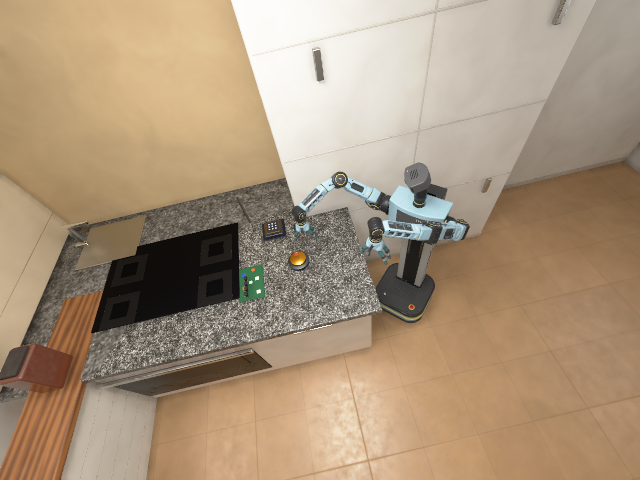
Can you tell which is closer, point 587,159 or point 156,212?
point 156,212

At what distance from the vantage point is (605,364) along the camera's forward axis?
2.22 metres

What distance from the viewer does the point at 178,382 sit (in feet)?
7.51

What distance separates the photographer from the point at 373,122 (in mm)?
1762

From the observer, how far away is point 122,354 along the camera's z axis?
184.5cm

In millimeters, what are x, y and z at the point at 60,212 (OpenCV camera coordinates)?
(-2172, -230, 2452)

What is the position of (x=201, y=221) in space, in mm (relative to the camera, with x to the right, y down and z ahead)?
(-987, -154, 2439)

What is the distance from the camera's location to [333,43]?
1391 millimetres

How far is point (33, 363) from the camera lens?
1.63m

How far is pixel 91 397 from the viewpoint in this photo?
190.0cm

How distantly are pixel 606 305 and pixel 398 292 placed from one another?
1733 millimetres

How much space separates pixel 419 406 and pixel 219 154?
2480mm

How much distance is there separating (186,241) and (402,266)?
1.75 meters

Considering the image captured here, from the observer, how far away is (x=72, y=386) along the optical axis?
1769mm

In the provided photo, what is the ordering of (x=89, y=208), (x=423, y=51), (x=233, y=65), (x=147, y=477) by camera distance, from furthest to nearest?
(x=89, y=208) > (x=147, y=477) > (x=233, y=65) > (x=423, y=51)

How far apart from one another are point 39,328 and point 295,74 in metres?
2.41

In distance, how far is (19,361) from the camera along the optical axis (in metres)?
1.58

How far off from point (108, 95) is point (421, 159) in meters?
2.08

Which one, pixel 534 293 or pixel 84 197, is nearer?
pixel 84 197

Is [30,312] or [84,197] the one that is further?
[84,197]

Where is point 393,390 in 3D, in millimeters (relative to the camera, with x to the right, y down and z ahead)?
(580, 1188, 2312)

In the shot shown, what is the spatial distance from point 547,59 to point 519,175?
1817 mm

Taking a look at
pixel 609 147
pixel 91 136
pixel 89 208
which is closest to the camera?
pixel 91 136
